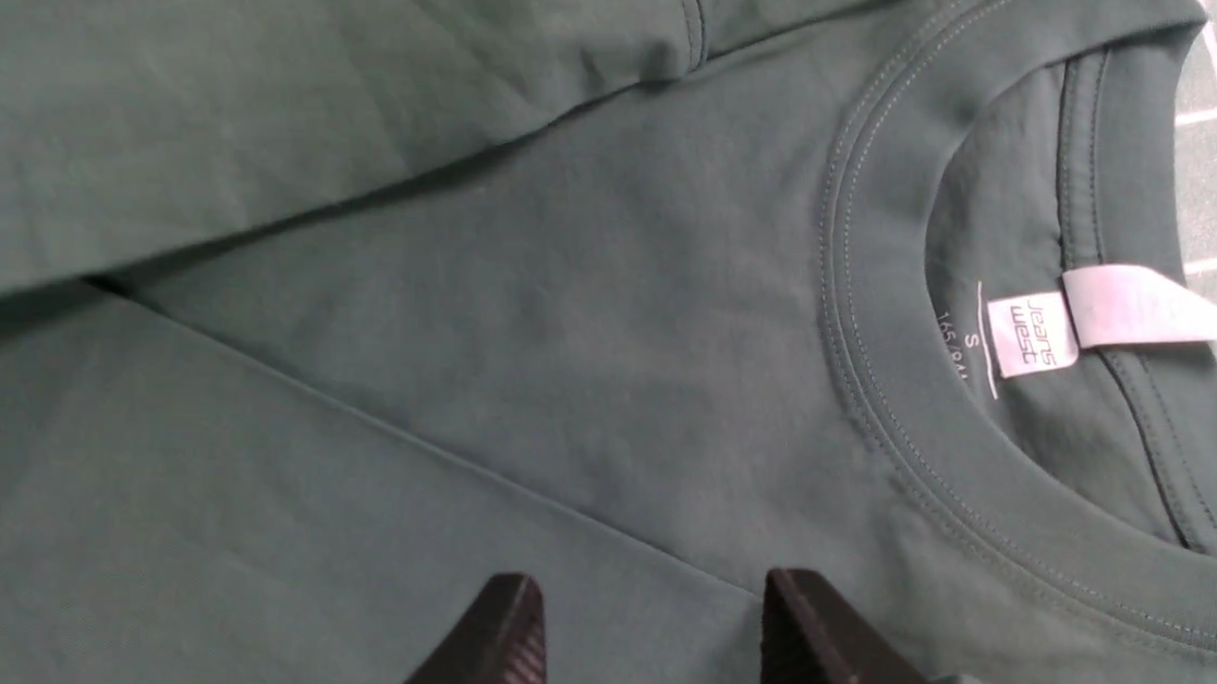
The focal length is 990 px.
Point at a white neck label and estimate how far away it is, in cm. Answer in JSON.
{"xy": [1120, 306], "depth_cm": 25.0}
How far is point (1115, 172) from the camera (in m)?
0.264
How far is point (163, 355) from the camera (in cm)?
26.0
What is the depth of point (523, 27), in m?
0.275
